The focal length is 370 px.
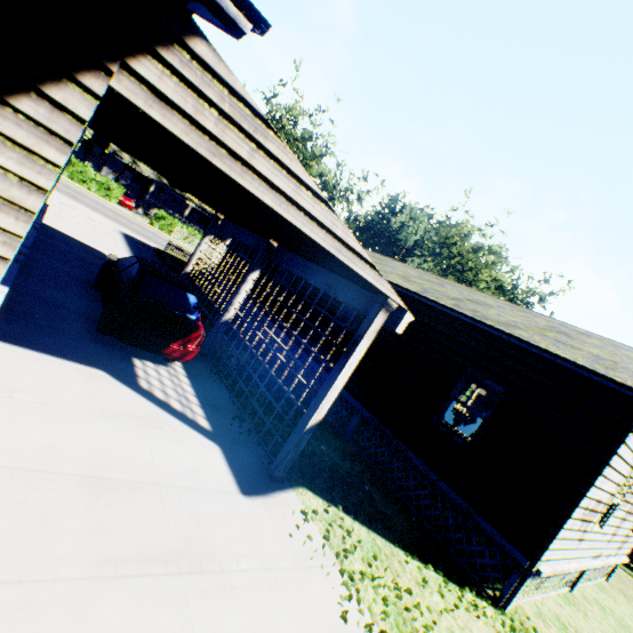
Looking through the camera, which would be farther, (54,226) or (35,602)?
(54,226)

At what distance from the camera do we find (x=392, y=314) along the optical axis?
641cm

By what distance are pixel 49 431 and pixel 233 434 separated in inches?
125

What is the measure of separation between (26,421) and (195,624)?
9.93 feet

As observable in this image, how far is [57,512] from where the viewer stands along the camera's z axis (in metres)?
3.52

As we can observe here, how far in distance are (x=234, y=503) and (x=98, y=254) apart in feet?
40.4

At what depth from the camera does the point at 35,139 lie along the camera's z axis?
10.0ft

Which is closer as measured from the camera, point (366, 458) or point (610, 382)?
point (610, 382)

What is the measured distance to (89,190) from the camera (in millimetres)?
33543

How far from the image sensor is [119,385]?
246 inches

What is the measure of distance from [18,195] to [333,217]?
324cm

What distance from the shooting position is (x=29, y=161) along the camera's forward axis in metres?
3.08

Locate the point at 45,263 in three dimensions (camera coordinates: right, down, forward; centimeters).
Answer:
(-718, -140, 963)

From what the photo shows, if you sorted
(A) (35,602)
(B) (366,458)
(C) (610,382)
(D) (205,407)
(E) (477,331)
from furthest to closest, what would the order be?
(B) (366,458)
(E) (477,331)
(D) (205,407)
(C) (610,382)
(A) (35,602)

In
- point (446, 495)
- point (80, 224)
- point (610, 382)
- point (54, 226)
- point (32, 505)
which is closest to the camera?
point (32, 505)

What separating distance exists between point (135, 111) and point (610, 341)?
13348 mm

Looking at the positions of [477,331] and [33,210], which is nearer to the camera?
[33,210]

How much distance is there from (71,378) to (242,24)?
17.8ft

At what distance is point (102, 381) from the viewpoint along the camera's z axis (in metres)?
6.07

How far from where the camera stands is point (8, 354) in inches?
208

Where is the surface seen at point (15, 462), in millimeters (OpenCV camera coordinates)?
(-3127, 1515, 3759)

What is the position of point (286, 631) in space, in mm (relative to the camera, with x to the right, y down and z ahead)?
(-317, 3277, 3768)

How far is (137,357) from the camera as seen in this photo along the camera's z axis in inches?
302
